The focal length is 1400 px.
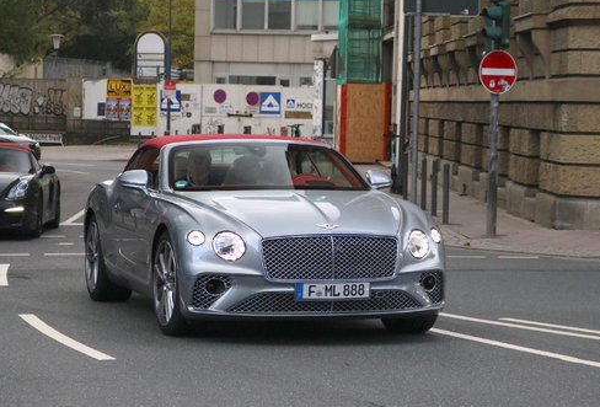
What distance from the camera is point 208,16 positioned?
71277mm

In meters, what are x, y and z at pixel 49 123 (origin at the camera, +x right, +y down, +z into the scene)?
(-12.64, -4.04, 70.72)

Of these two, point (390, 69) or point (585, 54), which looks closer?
point (585, 54)

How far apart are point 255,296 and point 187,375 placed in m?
1.21

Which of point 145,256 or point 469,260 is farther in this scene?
point 469,260

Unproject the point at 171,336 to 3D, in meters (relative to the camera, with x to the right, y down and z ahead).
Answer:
(-0.86, 0.89, 9.41)

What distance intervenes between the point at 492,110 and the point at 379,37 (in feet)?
101

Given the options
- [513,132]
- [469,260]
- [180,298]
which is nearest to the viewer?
[180,298]

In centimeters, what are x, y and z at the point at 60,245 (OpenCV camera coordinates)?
(-307, 54, 1799)

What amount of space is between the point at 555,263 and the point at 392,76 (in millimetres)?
31735

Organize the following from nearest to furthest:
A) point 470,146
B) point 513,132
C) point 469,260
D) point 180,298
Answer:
point 180,298, point 469,260, point 513,132, point 470,146

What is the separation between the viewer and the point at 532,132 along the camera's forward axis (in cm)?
2300

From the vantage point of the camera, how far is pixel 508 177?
83.9ft

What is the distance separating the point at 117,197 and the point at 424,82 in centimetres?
2900

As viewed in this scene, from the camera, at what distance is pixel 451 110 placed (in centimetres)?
3416

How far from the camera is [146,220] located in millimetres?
10080

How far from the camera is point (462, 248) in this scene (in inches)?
720

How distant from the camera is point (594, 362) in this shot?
8558mm

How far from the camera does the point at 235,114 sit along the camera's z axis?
203ft

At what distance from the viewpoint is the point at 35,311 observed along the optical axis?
10924 millimetres

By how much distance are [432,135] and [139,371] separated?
101 ft

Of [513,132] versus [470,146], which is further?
[470,146]

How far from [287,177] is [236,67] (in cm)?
6231
